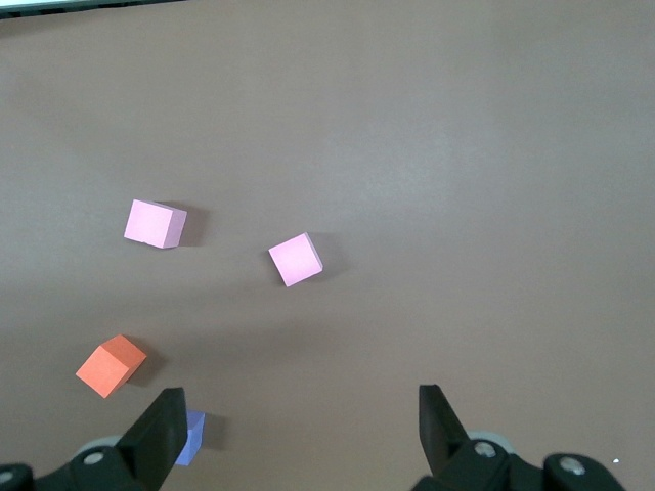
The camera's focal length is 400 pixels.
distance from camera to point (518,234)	640 mm.
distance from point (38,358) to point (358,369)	548 mm.
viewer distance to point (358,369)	661 mm.
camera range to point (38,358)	673 mm.
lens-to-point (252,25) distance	629 mm.
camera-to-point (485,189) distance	636 mm.
